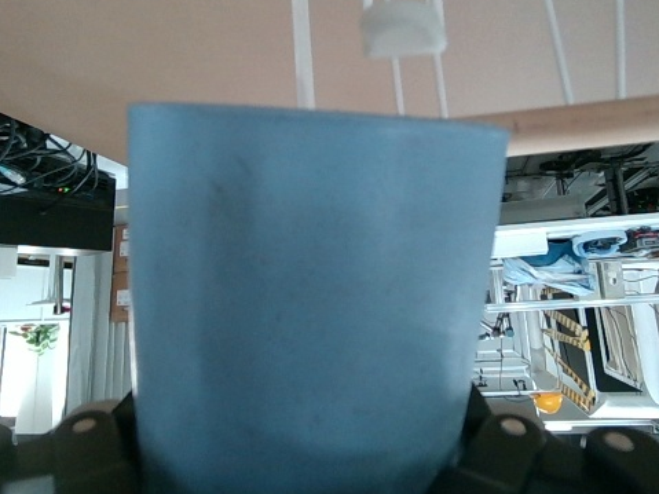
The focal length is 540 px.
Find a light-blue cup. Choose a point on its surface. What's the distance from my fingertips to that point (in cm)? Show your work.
Where the fingertips would meet: at (312, 384), depth ~ 16.4 cm
Light-blue cup: at (311, 252), depth ~ 9.4 cm
Ahead = object depth - fingertip depth = 9.4 - 16.4 = -7.0 cm
Right of the fingertips ~ 0.4 cm
Down from the fingertips ~ -5.0 cm
Straight-line distance = sqrt(ahead**2 + right**2 + down**2) = sqrt((-7.0)**2 + 0.4**2 + (-5.0)**2) = 8.6 cm
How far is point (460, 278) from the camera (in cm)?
10.6
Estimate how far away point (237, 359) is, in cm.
9.8
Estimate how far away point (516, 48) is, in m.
0.486
